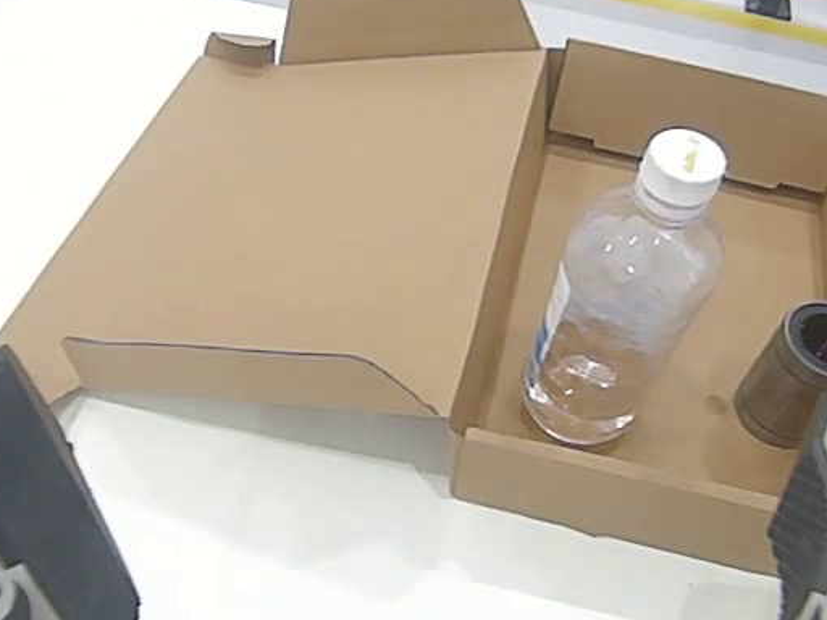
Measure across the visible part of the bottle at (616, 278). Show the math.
True span: about 6.2 cm
Opposite edges: (566, 247), (688, 323)
Apparent span = sqrt((688 - 566)^2 + (323 - 247)^2) = 144 px
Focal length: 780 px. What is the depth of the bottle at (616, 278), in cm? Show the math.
Distance = focal length * true span / apparent span = 780 * 6.2 / 144 = 33.6 cm
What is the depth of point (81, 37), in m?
0.610
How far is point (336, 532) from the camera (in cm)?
38.8
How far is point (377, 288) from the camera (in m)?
0.411
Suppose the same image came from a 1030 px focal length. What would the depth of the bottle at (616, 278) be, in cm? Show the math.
Distance = focal length * true span / apparent span = 1030 * 6.2 / 144 = 44.3 cm
